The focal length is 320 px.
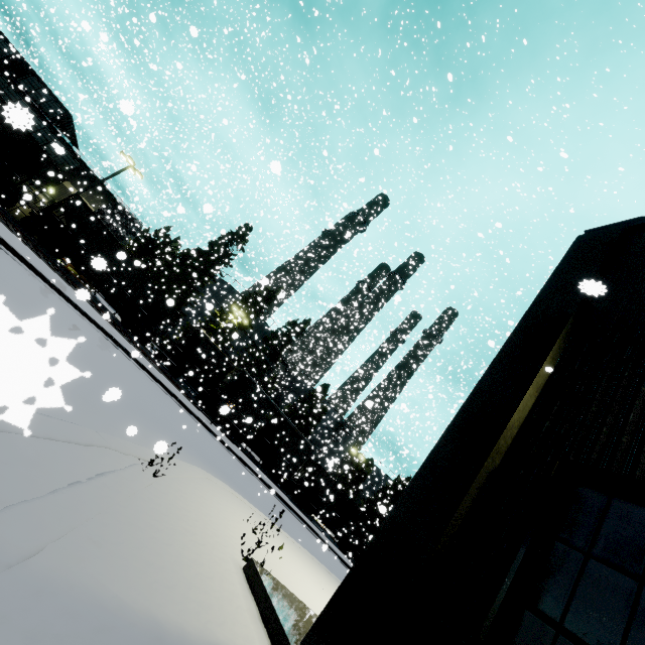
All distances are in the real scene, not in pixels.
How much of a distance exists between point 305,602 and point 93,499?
17.4 ft

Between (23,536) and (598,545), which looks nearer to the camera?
(23,536)

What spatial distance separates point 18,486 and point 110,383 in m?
7.50

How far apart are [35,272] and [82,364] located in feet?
26.8

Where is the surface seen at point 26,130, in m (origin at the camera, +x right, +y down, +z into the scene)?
(-17.94, -11.65, 19.56)

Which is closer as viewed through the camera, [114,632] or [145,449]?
[114,632]

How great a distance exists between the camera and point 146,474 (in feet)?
14.6

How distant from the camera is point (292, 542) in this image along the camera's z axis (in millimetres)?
10969

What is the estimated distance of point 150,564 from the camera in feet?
9.12

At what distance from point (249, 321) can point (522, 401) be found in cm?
3726

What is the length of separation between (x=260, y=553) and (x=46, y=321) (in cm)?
729

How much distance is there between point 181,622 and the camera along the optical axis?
2531mm

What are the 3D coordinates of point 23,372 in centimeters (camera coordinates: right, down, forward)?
(-47, 8, 50)

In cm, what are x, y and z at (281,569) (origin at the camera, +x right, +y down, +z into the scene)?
(-84, 508, 662)

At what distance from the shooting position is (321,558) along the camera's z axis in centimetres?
1630

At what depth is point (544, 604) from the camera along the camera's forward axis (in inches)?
102

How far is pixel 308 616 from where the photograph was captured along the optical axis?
4734 mm

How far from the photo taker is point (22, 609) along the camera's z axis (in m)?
1.57

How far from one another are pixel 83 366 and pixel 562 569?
9.35 metres

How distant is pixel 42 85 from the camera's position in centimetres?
3172

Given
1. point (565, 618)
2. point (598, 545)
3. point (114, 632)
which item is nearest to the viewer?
point (114, 632)

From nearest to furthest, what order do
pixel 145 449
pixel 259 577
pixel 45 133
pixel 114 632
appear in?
pixel 114 632 → pixel 259 577 → pixel 145 449 → pixel 45 133

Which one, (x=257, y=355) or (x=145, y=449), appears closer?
(x=145, y=449)
